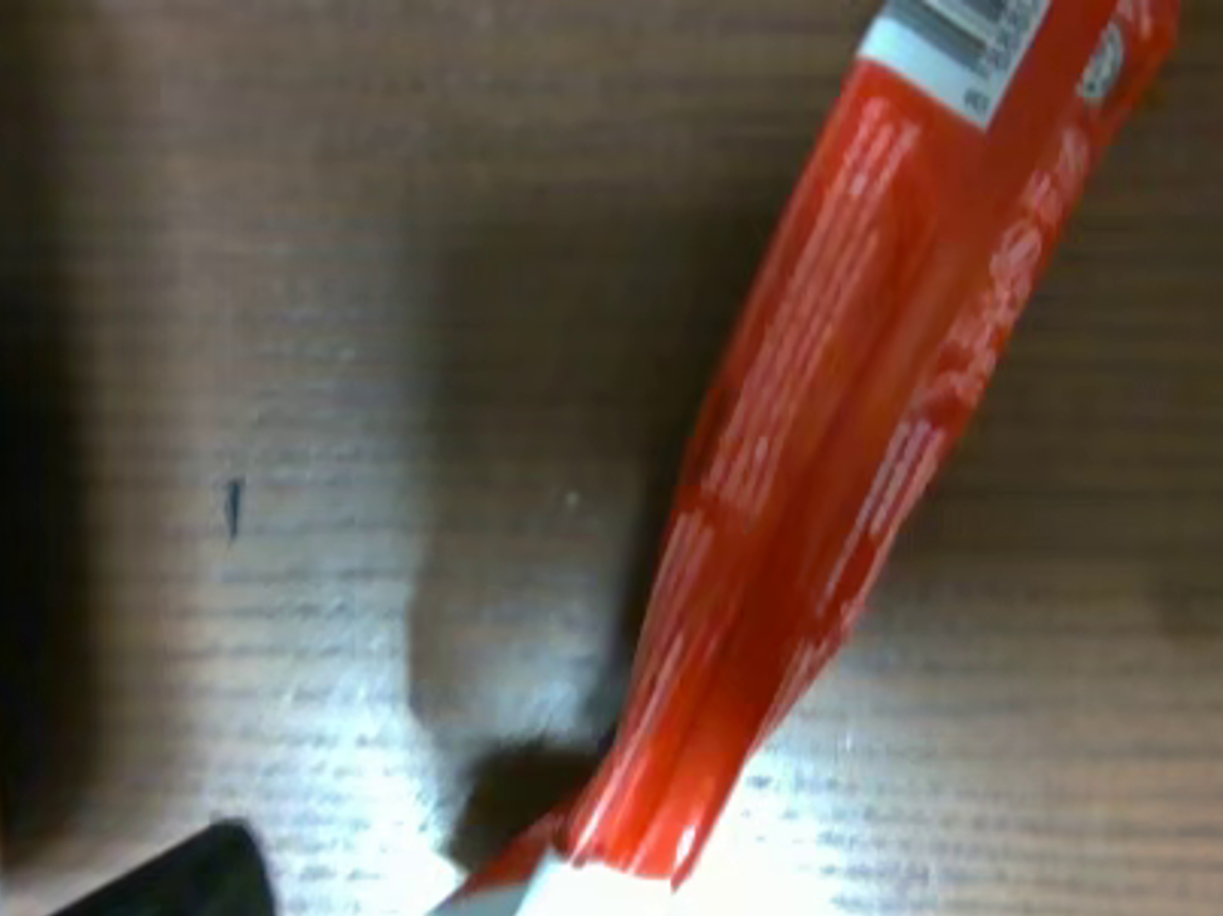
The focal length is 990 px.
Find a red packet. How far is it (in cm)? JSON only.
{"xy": [996, 86], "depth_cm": 8.9}
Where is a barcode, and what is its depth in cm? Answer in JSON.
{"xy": [942, 50], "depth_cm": 8.8}
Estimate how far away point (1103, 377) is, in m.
0.112
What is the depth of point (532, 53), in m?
0.105
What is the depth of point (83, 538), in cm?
11.6
